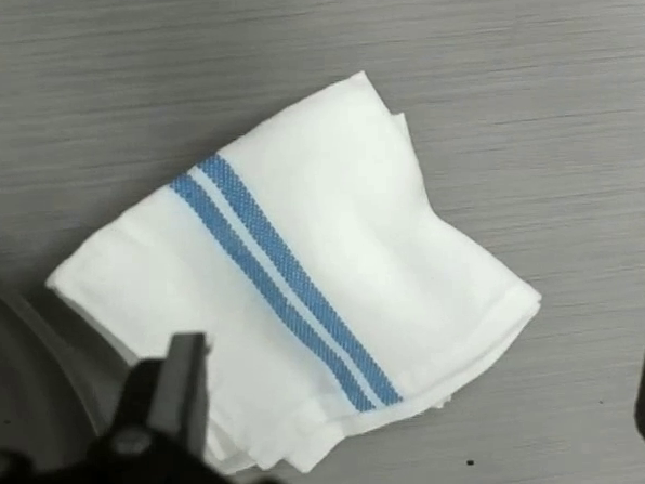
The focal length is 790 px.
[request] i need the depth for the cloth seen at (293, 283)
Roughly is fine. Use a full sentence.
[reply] The scene depth at the cloth seen at (293, 283) is 0.37 m.
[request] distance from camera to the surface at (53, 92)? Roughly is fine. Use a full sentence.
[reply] Relative to the camera, the surface at (53, 92) sits at a depth of 0.34 m.
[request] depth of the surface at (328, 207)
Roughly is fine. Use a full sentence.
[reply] From where the picture was taken, the surface at (328, 207) is about 0.36 m away.
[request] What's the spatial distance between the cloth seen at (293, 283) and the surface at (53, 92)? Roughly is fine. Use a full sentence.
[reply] From the cloth seen at (293, 283) to the surface at (53, 92) it is 0.13 m.
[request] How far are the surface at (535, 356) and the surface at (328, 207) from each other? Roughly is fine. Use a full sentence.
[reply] Measured in 3D, the distance from the surface at (535, 356) to the surface at (328, 207) is 0.14 m.
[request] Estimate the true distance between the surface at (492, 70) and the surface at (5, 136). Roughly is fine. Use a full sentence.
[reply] Measured in 3D, the distance from the surface at (492, 70) to the surface at (5, 136) is 0.22 m.
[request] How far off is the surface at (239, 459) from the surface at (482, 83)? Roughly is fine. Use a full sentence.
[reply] The vector from the surface at (482, 83) to the surface at (239, 459) has a length of 0.21 m.
